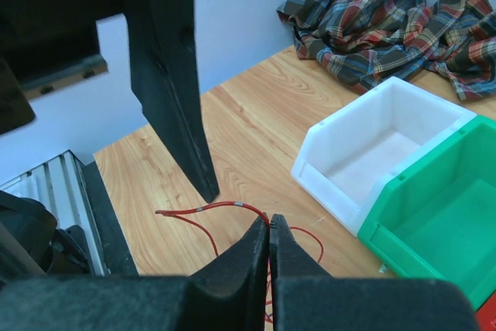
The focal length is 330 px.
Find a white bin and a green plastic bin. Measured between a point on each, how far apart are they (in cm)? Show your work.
White bin: pixel (371, 139), depth: about 45.9 cm
Green plastic bin: pixel (475, 204), depth: about 36.4 cm
Gap across the image: about 12.5 cm
Depth gap = 45.9 - 36.4 = 9.5 cm
Total distance = sqrt(gap across the image^2 + depth gap^2) = sqrt(12.5^2 + 9.5^2) = 15.7 cm
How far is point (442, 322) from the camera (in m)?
0.031
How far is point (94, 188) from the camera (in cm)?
53.7
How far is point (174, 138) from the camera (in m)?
0.161
